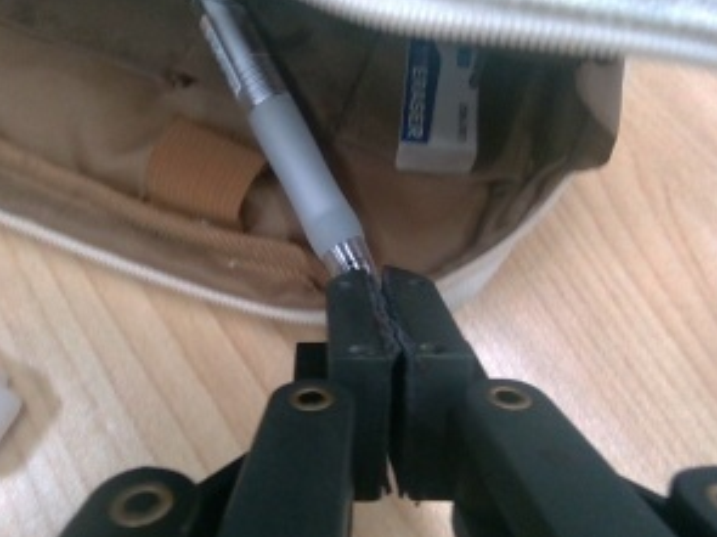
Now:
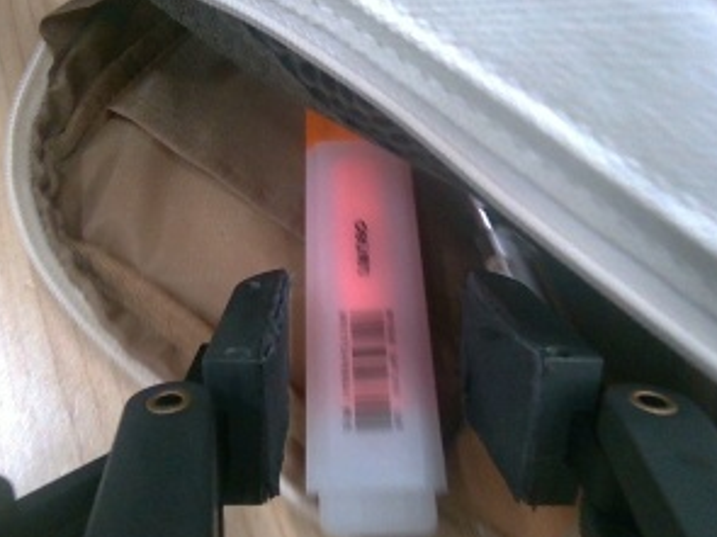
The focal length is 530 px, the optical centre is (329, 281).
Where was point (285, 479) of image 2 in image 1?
[52, 233]
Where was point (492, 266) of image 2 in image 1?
[201, 24]
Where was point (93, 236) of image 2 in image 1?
out of view
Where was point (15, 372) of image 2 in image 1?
out of view
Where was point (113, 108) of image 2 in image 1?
out of view
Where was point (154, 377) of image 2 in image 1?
out of view
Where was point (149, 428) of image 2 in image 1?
on the gripper
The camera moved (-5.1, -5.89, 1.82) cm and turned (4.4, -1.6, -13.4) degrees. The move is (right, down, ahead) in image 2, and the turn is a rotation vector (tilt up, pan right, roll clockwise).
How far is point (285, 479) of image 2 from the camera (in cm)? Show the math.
Match in image 1: (52, 233)
Lens distortion: small
With the camera's turn undone = (52, 233) rotated by (-4.4, 1.6, 13.4) degrees = (86, 214)
Shift in y = 214 - 479 = -265 px
Pixels from centre = 214 - 281 = -67 px
Depth = (focal length · move down - pixels from centre · move ahead) / shift = (530 · (-5.89) - (-67) · 1.82) / (-265) = (-3121.7 - (-121.94)) / (-265) = -2999.76 / (-265) = 11.3 cm
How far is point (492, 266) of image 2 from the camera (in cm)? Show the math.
Match in image 1: (201, 24)
Lens distortion: small
With the camera's turn undone = (201, 24) rotated by (-4.4, 1.6, 13.4) degrees = (276, 54)
Shift in x = 276 - 492 = -216 px
Pixels from centre = 276 - 329 = -53 px
Depth = (focal length · move right - pixels from centre · move ahead) / shift = (530 · (-5.1) - (-53) · 1.82) / (-216) = (-2703 - (-96.46)) / (-216) = -2606.54 / (-216) = 12.1 cm
